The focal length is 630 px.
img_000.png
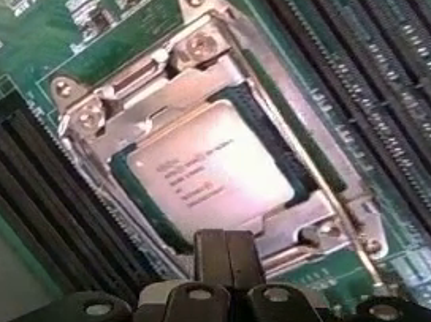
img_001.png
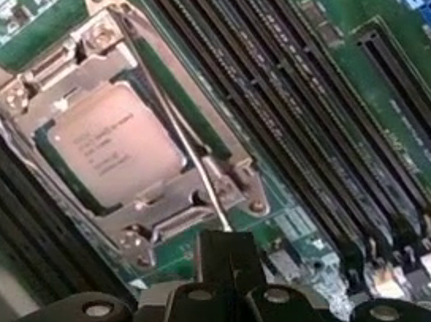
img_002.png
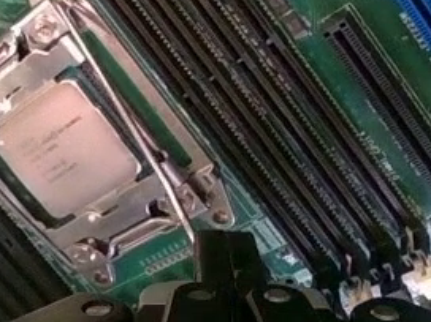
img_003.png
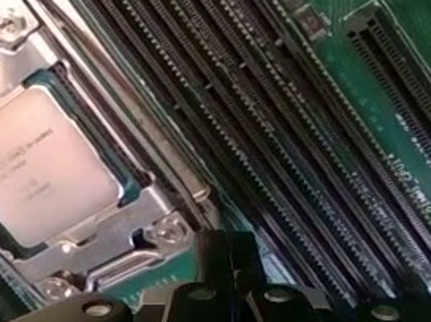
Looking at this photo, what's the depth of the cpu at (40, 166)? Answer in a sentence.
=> In camera coordinates, the cpu at (40, 166) has a depth of 16.9 cm.
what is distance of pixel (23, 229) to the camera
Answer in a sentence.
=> Along the camera's viewing axis, pixel (23, 229) is 18.2 cm out.
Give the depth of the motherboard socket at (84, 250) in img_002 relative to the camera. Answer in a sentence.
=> The estimated depth of the motherboard socket at (84, 250) in img_002 from the camera is 22.3 cm.
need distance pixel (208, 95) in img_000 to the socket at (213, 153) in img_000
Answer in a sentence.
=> From pixel (208, 95) in img_000 to the socket at (213, 153) in img_000 it is 1.9 cm.
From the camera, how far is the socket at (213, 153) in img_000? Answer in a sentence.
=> From the lens, the socket at (213, 153) in img_000 is about 19.3 cm away.
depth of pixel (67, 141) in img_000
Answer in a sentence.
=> Pixel (67, 141) in img_000 sits 20.9 cm from the camera.
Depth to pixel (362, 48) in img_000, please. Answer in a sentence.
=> Pixel (362, 48) in img_000 has a depth from the camera of 17.1 cm.
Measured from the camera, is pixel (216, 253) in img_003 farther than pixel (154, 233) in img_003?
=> nope
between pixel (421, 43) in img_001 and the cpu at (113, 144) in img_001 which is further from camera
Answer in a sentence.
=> Looking at pixel (421, 43) in img_001 and the cpu at (113, 144) in img_001, the one further back is the cpu at (113, 144) in img_001.
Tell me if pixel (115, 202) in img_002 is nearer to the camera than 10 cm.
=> nope
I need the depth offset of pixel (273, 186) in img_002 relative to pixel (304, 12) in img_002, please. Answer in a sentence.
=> Seen from the camera, pixel (273, 186) in img_002 lies further off than pixel (304, 12) in img_002 by about 2.8 cm.
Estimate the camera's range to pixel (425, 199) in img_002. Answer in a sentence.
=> Looking through the camera, pixel (425, 199) in img_002 is about 19.0 cm away.
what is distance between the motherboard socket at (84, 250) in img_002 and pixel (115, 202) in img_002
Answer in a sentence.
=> The straight-line distance between the motherboard socket at (84, 250) in img_002 and pixel (115, 202) in img_002 is 2.6 cm.
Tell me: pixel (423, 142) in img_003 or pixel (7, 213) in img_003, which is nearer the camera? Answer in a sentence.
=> Between pixel (7, 213) in img_003 and pixel (423, 142) in img_003, the nearer to the camera turns out to be pixel (423, 142) in img_003.
